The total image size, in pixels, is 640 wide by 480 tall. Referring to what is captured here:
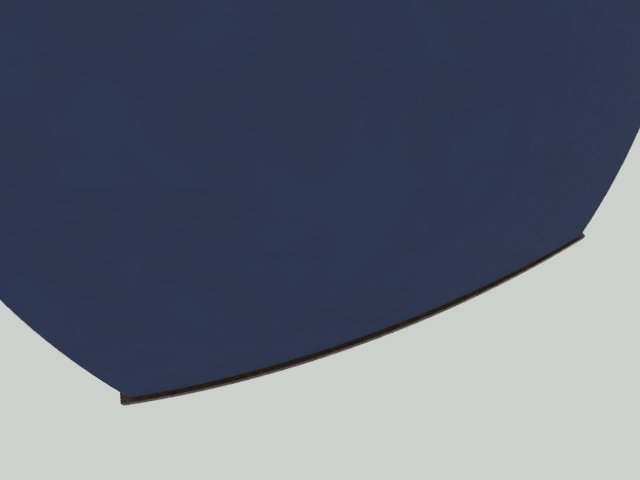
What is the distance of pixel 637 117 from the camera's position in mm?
1675

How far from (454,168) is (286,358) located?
1.673 m

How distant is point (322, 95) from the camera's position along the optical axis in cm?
88.6

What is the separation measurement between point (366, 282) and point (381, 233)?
0.384 meters

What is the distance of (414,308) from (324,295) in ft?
3.100

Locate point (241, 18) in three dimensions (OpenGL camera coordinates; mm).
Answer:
(-203, 574, -644)

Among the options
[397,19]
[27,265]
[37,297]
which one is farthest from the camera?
[37,297]

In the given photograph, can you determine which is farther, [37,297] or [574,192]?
[574,192]

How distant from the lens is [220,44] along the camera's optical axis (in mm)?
676

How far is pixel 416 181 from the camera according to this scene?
1297 millimetres

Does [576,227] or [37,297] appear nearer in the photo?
[37,297]

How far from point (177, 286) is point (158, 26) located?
3.342ft

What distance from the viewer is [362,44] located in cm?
79.9

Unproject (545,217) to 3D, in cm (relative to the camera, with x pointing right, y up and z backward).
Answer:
(188.5, 18.8, -211.5)

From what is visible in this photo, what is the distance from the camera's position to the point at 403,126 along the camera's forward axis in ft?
3.501

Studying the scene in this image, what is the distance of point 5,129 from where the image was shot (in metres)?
0.533

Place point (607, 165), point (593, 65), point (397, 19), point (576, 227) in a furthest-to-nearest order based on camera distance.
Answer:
point (576, 227), point (607, 165), point (593, 65), point (397, 19)

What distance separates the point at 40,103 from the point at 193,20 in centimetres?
49.3

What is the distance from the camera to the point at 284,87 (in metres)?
0.829

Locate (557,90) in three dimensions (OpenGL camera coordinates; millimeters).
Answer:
(1252, 788, -1163)

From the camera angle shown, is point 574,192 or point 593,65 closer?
point 593,65

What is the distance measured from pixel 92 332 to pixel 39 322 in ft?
0.998

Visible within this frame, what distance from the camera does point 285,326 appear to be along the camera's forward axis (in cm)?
178.1
